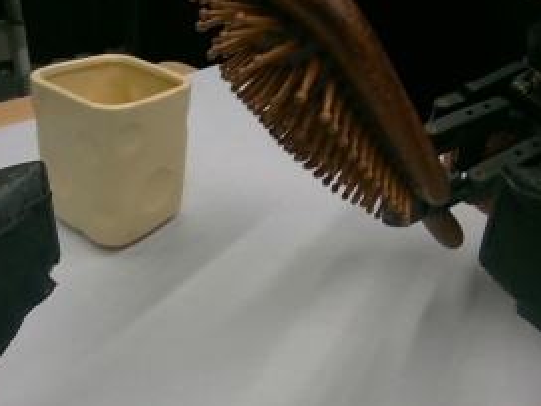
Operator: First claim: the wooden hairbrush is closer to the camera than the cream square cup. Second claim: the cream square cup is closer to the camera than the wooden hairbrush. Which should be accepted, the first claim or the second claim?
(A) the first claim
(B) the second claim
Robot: A
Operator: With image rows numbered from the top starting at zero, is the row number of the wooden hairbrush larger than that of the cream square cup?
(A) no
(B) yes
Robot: A
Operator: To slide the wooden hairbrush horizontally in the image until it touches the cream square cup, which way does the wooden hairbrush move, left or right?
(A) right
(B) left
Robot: B
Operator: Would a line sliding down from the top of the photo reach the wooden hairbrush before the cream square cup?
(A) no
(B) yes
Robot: B
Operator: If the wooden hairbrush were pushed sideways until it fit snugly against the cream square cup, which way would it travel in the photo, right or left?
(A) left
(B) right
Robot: A
